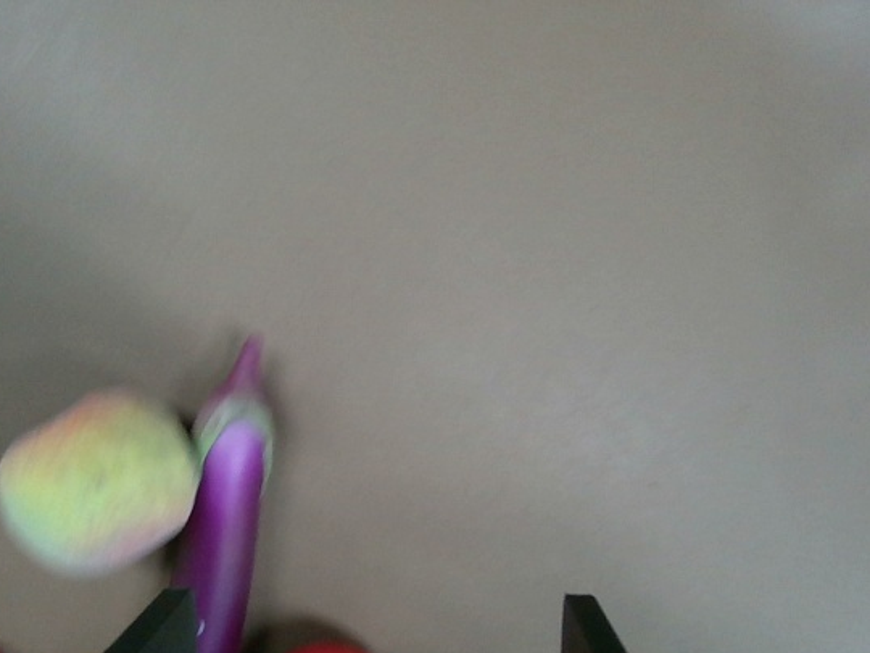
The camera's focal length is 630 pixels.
Query: Suppose the yellow-green fruit at <97, 484> and the purple eggplant swapped spots. In the image, which side of the purple eggplant would the yellow-green fruit at <97, 484> then be on: left or right?
Result: right
Query: Placing cropped thumbnails of the purple eggplant and the yellow-green fruit at <97, 484> side by side in their original left-to-right order, which would be at the right end, the purple eggplant or the yellow-green fruit at <97, 484>?
Result: the purple eggplant
